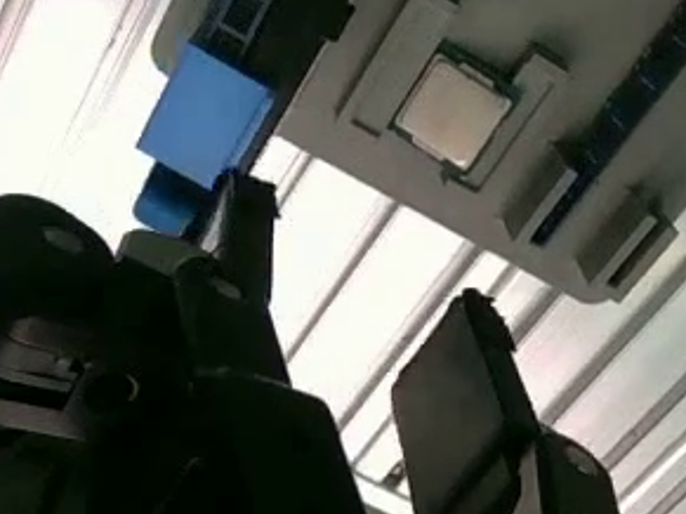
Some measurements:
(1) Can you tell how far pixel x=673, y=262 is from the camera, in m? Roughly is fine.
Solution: I'd estimate 0.39 meters.
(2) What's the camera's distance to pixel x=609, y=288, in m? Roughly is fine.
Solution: Estimated at 0.36 meters.
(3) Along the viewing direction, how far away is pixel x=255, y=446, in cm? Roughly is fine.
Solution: 8 centimeters or so.
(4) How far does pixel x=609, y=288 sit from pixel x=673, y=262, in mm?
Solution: Around 46 millimeters.
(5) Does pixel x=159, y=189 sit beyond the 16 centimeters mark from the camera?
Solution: yep
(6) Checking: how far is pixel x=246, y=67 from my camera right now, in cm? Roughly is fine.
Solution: The depth is 20 centimeters.
